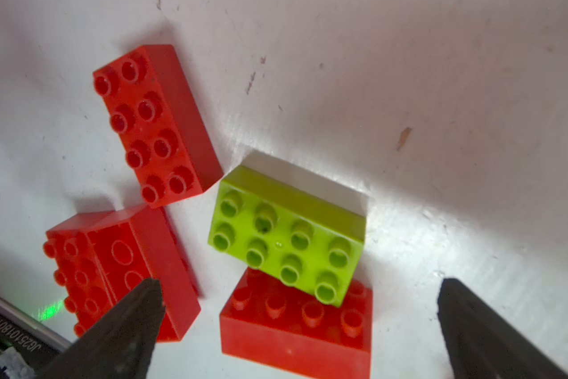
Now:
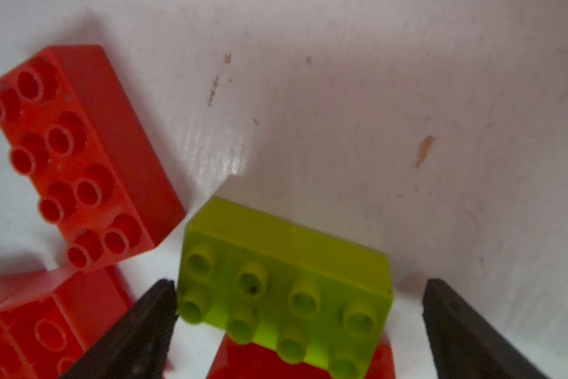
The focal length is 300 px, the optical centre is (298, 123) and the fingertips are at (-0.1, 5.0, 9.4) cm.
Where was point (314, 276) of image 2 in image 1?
[309, 224]
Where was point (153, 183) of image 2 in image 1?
[202, 147]
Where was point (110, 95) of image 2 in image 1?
[177, 81]
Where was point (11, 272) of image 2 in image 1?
[88, 210]
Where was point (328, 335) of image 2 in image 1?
[315, 268]
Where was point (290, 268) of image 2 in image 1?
[292, 216]
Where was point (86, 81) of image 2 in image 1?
[163, 70]
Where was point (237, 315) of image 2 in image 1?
[252, 248]
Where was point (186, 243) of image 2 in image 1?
[220, 193]
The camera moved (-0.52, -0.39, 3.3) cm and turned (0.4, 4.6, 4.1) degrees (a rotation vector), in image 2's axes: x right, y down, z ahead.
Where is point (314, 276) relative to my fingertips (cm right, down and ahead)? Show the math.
In image 1: (309, 224)
Lens distortion: small
Corrected for the turn = (309, 224) rotated by (-0.4, -4.6, -4.1) degrees = (292, 226)
Disparity in y = 226 - 276 = -50 px
Pixels from centre = 226 - 123 = 103 px
Depth = (focal length * move down - pixels from centre * move ahead) / disparity = (300 * (-0.39) - 103 * 3.3) / (-50) = (-117 - 339.9) / (-50) = -456.9 / (-50) = 9.1 cm
Right of the camera: about 0.5 cm
Down from the camera: about 4.4 cm
Offset = (right, down, depth) - fingertips = (0.5, 4.4, 9.1) - (-0.1, 5.0, 9.4) = (0.6, -0.6, -0.3) cm
Would the fingertips close on that exact spot? yes
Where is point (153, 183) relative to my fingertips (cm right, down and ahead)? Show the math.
In image 1: (202, 147)
Lens distortion: small, but non-square pixels can throw off triangulation
Depth: about 10.2 cm
Right of the camera = (x - centre x) * depth / focal length = (153 - 298) * 10.2 / 300 = -4.9 cm
Down from the camera = (y - centre y) * depth / focal length = (183 - 123) * 10.2 / 300 = 2.0 cm
Offset = (right, down, depth) - fingertips = (-4.9, 2.0, 10.2) - (-0.1, 5.0, 9.4) = (-4.8, -3.0, 0.8) cm
Would the fingertips close on that exact spot? no
